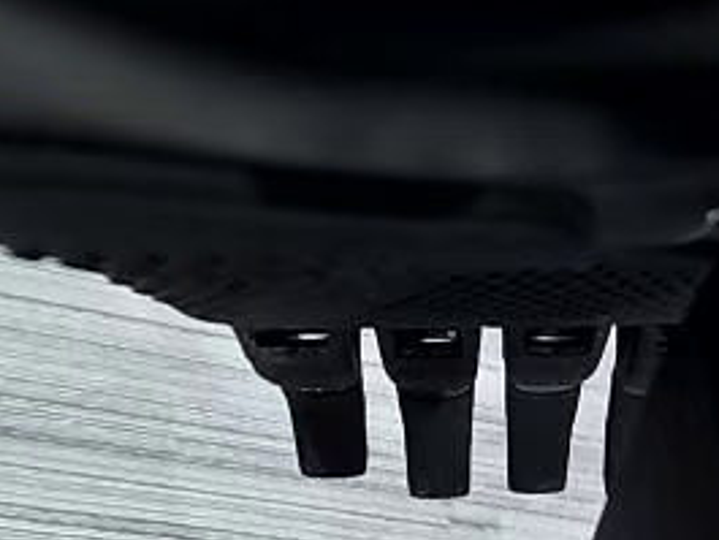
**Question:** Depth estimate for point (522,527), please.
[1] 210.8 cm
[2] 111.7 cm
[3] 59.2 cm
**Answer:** [3]

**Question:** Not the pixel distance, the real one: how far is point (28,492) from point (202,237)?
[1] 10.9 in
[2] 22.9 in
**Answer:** [2]

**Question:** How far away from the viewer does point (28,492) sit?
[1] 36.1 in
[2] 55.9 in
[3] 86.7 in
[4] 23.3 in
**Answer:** [4]

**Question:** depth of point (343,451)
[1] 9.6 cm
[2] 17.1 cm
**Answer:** [2]

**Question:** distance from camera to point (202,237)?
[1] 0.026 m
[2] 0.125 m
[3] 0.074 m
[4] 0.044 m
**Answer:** [3]

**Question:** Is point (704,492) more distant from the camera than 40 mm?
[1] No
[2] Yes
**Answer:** [2]

